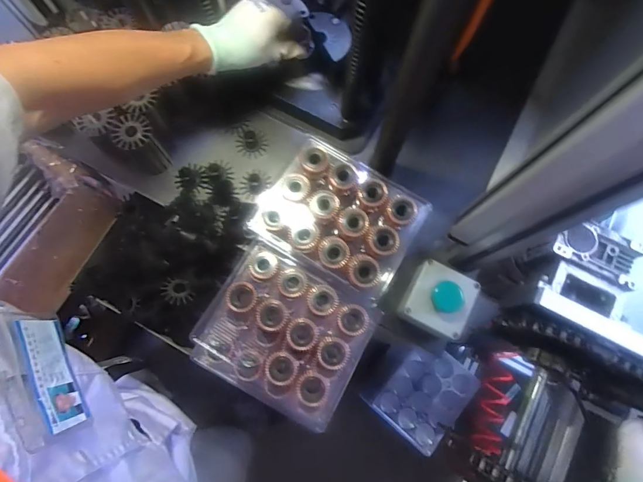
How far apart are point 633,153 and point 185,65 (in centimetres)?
43.3

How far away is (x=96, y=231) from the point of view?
58.9cm

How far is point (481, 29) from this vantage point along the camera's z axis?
2.632 ft

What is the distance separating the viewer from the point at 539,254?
1.940 feet

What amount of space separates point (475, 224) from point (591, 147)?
189 mm

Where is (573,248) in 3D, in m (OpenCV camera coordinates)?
(0.355, 0.011, 0.546)

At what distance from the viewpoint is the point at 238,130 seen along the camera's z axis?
1.962 feet

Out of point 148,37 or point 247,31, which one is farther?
point 247,31

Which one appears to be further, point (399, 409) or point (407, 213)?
point (399, 409)

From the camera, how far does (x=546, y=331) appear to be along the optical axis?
50.6 cm

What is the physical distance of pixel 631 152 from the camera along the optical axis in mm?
233

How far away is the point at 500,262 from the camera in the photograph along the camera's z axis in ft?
2.213

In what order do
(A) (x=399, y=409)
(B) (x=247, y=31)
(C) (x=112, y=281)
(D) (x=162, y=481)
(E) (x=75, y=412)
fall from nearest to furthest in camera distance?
(E) (x=75, y=412) < (D) (x=162, y=481) < (B) (x=247, y=31) < (C) (x=112, y=281) < (A) (x=399, y=409)

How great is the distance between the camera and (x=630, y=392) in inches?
20.85

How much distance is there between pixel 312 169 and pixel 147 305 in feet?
0.972

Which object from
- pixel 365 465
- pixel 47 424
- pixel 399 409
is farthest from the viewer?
pixel 365 465

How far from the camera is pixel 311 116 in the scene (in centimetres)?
59.1

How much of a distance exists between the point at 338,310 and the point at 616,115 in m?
0.338

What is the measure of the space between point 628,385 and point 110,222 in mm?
773

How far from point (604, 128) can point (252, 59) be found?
1.336 feet

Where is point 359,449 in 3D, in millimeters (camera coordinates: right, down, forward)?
(136, 742, 1373)

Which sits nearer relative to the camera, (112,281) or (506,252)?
(506,252)

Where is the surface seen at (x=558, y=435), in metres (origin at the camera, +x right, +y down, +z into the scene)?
(0.404, 0.331, 0.657)
